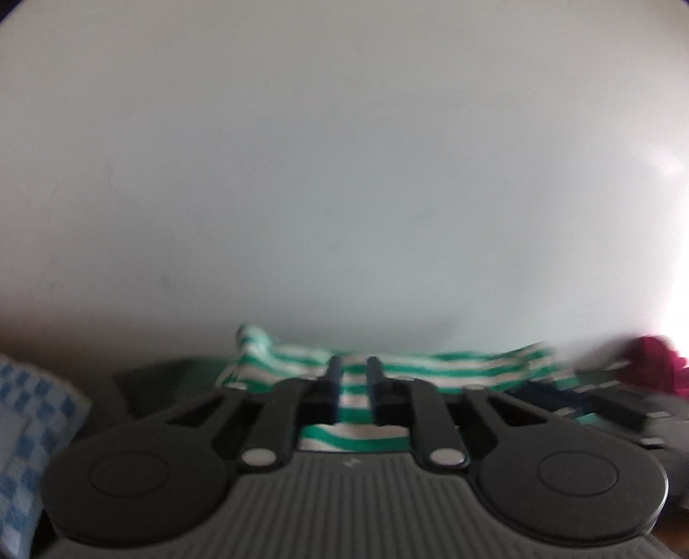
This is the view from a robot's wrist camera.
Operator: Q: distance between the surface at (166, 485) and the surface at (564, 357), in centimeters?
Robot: 47.8
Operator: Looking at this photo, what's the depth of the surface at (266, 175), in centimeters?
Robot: 20.7
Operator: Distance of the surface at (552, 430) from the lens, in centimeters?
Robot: 6.2
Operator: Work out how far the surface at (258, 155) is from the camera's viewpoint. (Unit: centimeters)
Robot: 19.8
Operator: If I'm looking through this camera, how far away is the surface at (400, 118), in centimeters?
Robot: 20.1
